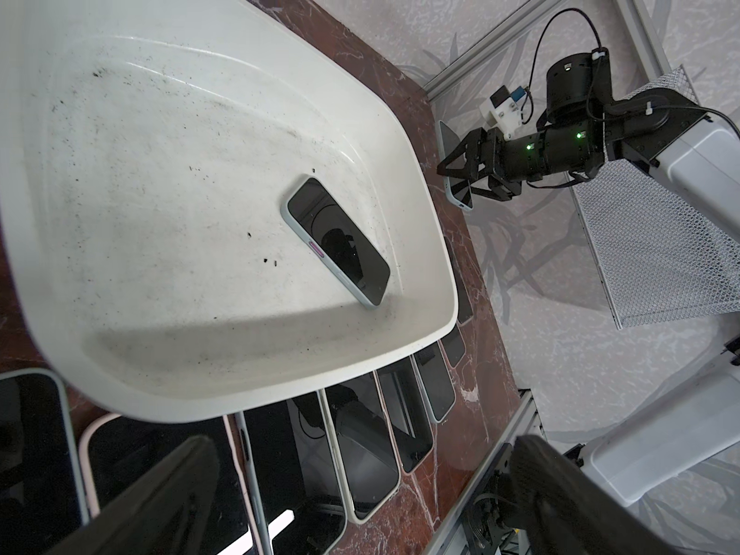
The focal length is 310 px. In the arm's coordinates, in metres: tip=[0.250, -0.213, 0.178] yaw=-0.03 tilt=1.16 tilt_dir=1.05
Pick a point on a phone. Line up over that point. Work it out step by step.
Phone: at (313, 214)
Spot straight below the gripper: (177, 450)
Error right in the image ≈ 0.079 m
Error up in the image ≈ 0.205 m
Image right, in the arm's axes = (cos(yaw), sin(yaw)) = (cos(-0.03), sin(-0.03)) = (1.000, -0.030)
Image up, in the arm's axes = (-sin(yaw), cos(yaw)) = (0.030, 1.000)
Move = error right × image right + error up × image up = 0.079 × (1.000, -0.030) + 0.205 × (0.030, 1.000) = (0.085, 0.203) m
Goal = tip + move = (0.250, -0.213) + (0.085, 0.203) = (0.335, -0.010) m
Distance to move = √(0.085² + 0.203²) = 0.220 m
Lined up to begin with (within 0.02 m)? 0.220 ≥ 0.02, so no
